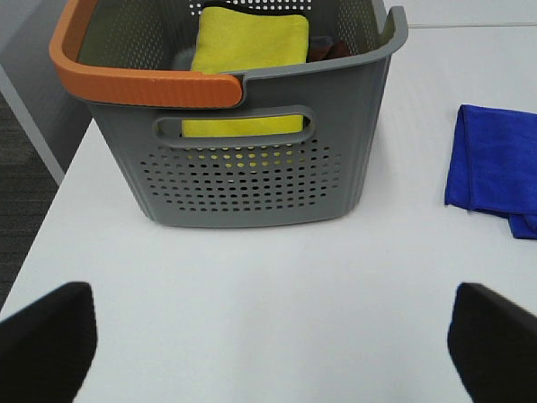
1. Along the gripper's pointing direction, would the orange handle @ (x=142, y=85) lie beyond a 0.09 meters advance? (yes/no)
Yes.
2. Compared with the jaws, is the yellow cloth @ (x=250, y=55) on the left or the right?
Left.
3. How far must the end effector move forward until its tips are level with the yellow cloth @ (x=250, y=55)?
423 millimeters.
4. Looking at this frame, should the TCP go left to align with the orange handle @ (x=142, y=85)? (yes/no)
Yes.
